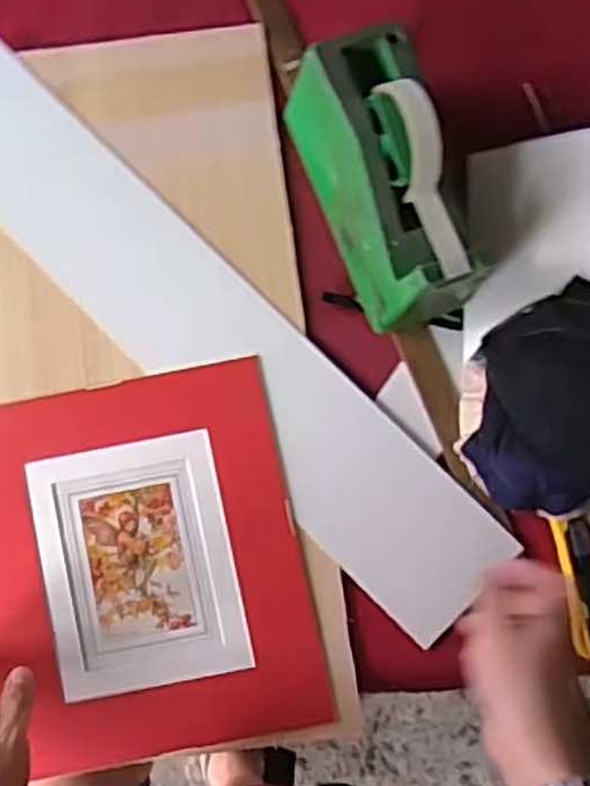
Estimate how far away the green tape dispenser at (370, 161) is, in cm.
61.7
